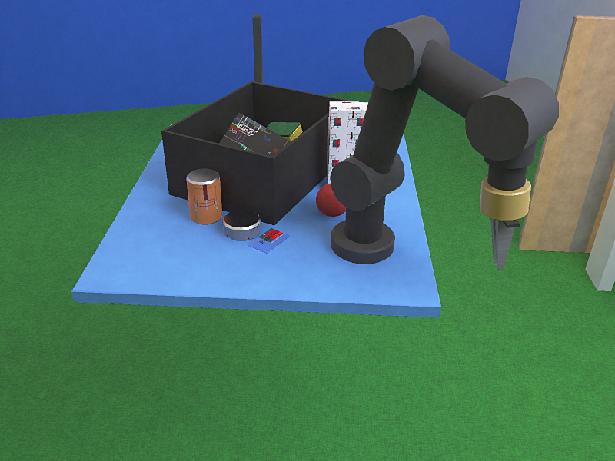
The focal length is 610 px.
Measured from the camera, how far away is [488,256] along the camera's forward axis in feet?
9.18

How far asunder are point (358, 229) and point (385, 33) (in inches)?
16.25

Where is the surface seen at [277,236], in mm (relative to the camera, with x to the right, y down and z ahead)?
(-66, 13, 1360)

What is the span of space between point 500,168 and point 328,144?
1.922ft

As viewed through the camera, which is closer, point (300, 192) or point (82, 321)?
point (300, 192)

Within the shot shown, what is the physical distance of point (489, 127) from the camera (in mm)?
941

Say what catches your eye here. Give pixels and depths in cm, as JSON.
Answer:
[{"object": "card", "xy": [268, 240], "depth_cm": 134.4}, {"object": "can", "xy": [241, 225], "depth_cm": 133.1}]

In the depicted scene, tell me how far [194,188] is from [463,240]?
1.85 metres

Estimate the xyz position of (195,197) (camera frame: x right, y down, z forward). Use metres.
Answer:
(-0.249, -0.073, 1.357)

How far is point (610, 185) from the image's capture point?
2637 millimetres

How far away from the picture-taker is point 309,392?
209.0cm

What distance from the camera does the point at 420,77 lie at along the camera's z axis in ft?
3.33

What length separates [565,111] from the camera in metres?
2.47

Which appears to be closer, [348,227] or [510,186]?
[510,186]

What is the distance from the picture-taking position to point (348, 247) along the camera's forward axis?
4.155ft

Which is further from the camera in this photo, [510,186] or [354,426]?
[354,426]

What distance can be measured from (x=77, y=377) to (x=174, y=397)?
14.30 inches

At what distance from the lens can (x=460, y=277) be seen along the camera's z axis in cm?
265.5
